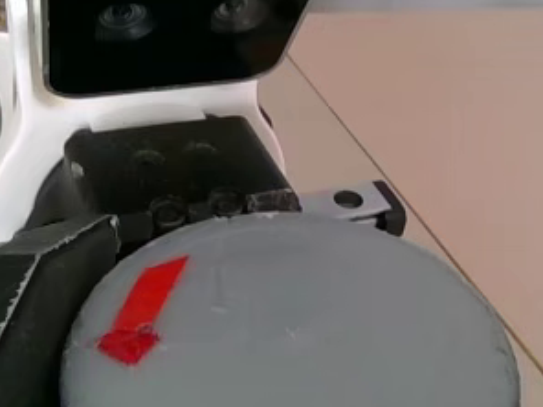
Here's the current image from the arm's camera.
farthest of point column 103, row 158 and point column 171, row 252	Point column 103, row 158.
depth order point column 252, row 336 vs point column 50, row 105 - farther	Point column 50, row 105.
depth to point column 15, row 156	13.9cm.
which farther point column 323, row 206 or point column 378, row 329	Point column 323, row 206.
